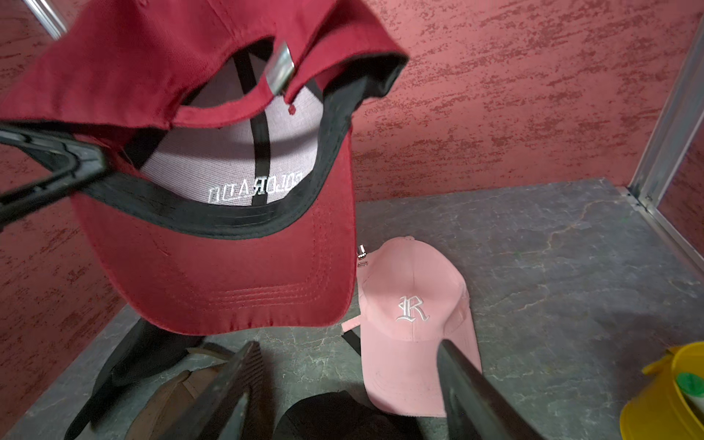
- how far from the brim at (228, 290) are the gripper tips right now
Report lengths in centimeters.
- I estimate 14.0 centimeters.
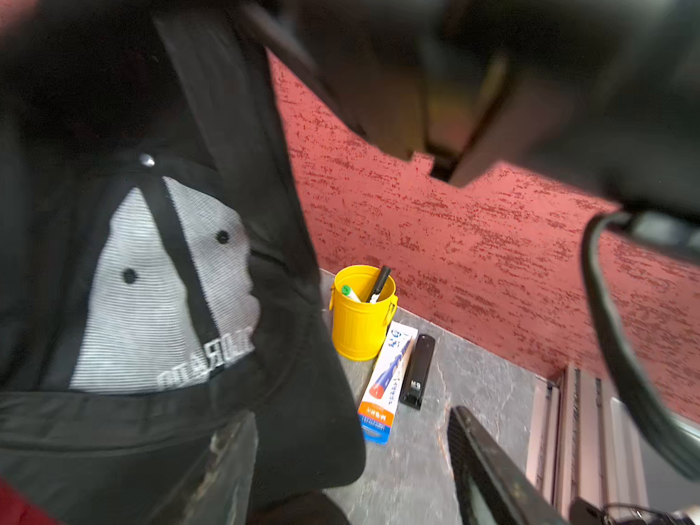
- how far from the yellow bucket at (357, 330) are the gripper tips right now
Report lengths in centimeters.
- I estimate 38.8 centimeters.
